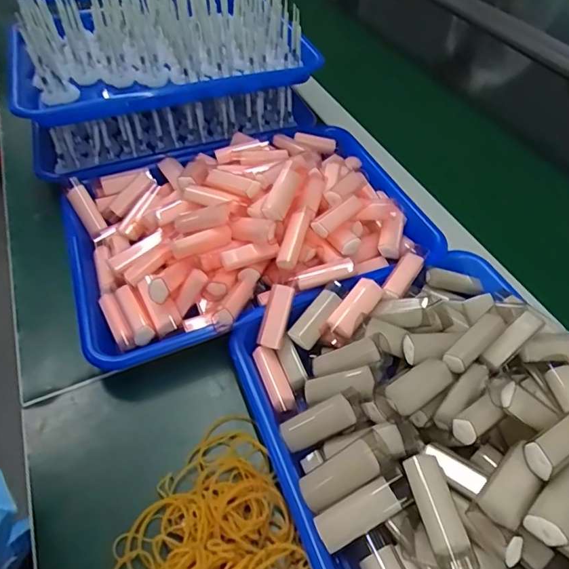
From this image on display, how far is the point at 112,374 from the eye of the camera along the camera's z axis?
1.297 feet

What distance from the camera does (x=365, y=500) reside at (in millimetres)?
291

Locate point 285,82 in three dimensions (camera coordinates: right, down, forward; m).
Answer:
(0.002, -0.228, 0.522)

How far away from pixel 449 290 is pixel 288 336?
0.496ft

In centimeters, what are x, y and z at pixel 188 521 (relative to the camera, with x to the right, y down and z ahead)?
(-6.1, 15.1, 31.7)

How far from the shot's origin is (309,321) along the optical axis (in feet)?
1.242

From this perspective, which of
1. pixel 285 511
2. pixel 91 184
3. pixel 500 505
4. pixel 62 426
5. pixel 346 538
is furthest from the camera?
pixel 91 184

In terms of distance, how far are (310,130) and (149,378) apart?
33.1 centimetres

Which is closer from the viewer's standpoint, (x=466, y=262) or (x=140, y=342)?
(x=140, y=342)

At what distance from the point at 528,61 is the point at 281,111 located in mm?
1709

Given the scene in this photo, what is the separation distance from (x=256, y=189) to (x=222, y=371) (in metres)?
0.163

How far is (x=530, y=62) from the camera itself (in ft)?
5.944

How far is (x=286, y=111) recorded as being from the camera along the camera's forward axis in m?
0.585

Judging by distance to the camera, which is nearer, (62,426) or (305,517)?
(305,517)

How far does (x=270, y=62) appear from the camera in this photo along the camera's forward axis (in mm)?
531

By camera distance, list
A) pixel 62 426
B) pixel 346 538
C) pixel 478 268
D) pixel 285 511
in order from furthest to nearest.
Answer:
pixel 478 268
pixel 62 426
pixel 285 511
pixel 346 538

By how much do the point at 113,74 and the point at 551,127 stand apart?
2068mm

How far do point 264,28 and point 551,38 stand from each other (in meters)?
1.602

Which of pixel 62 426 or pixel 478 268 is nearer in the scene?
pixel 62 426

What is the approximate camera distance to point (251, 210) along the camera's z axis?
42.5cm

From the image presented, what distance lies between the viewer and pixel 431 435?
12.66 inches

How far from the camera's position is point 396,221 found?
437 mm

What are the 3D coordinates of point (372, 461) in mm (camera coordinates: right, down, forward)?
(55, 108, 298)
